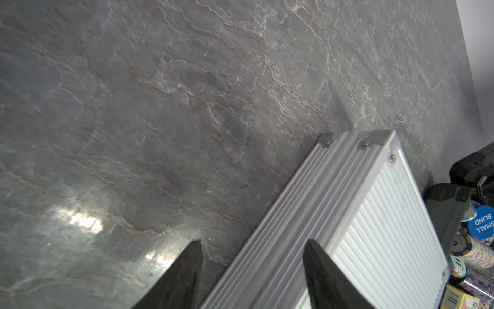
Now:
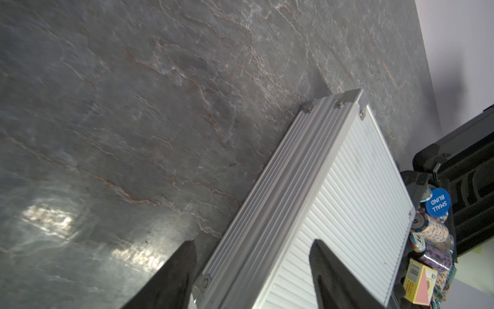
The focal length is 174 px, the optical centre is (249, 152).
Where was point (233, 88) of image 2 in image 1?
[245, 102]
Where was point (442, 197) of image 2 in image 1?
[489, 216]
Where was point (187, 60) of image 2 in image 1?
[194, 76]
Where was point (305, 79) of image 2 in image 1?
[325, 87]
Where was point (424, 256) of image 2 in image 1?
[464, 281]
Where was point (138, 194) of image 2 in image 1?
[141, 224]
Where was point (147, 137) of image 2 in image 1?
[151, 162]
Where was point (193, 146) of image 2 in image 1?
[201, 169]
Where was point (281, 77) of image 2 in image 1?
[298, 86]
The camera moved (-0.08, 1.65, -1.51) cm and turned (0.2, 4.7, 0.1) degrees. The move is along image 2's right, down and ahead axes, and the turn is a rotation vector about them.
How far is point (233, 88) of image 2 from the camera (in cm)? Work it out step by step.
Same point in image 1: (245, 102)
Lens distortion: small
Without the rotation = (245, 102) rotated by (-0.2, -4.7, -0.1) degrees = (231, 102)
Disparity in y = 102 - 88 = 14 px
Pixels from centre = 102 - 152 = -50 px
Depth = (focal length * move down - pixels from centre * move ahead) / disparity = (174 * 1.65 - (-50) * (-1.51)) / 14 = (287.1 - 75.5) / 14 = 211.6 / 14 = 15.1 cm
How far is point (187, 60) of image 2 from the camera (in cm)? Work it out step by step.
Same point in image 1: (194, 76)
Lens distortion: small, but non-square pixels can throw off triangulation
Estimated depth: about 13.2 cm
